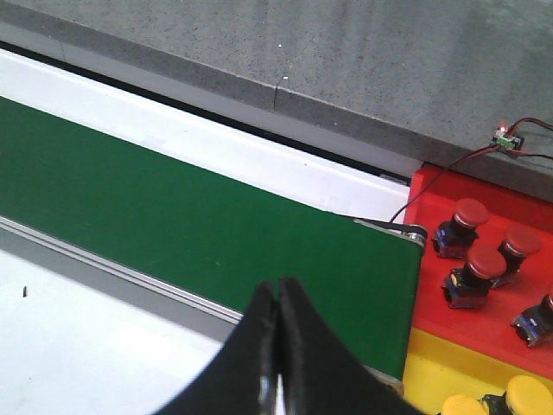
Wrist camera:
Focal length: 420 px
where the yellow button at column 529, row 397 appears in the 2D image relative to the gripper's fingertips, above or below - Below.
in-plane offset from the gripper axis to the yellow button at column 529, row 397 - 0.202 metres to the right, 0.200 metres down.
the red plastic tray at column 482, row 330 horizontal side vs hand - Right.
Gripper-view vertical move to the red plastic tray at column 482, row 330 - Down.
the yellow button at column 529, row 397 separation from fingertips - 0.331 metres.
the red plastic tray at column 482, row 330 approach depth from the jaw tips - 0.289 metres.
